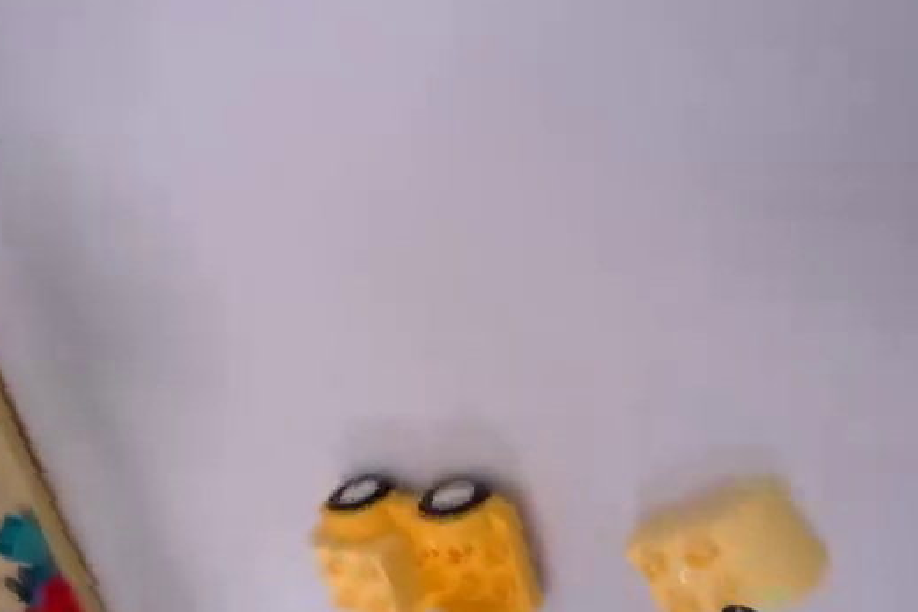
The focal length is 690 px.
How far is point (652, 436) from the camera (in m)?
0.223
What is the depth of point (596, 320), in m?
0.219
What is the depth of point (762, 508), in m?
0.201
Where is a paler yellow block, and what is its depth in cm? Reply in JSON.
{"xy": [739, 545], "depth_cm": 20.1}
